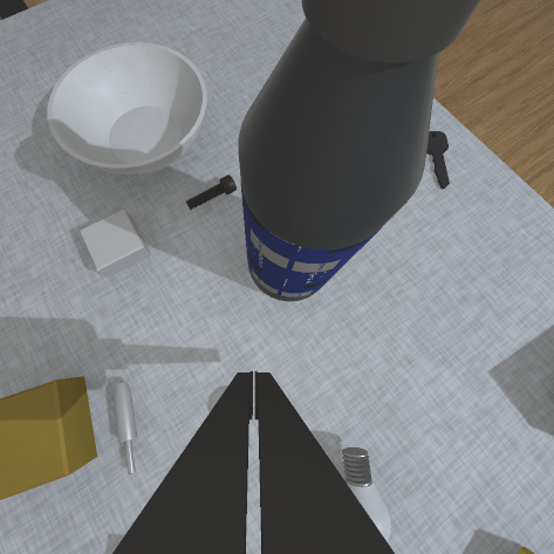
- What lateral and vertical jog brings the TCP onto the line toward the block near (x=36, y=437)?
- left by 11.0 centimetres, down by 2.7 centimetres
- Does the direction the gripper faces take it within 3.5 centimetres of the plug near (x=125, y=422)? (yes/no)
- no
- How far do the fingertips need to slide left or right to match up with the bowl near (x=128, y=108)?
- left by 10.2 centimetres
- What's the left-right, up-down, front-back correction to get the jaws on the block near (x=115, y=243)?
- left by 9.0 centimetres, up by 7.2 centimetres, forward by 4.1 centimetres
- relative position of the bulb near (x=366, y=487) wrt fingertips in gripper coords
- right by 5.7 centimetres, down by 5.3 centimetres, back by 1.3 centimetres
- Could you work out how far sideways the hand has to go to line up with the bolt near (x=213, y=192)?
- left by 2.9 centimetres
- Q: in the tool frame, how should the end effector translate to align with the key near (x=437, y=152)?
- right by 14.3 centimetres, up by 14.2 centimetres
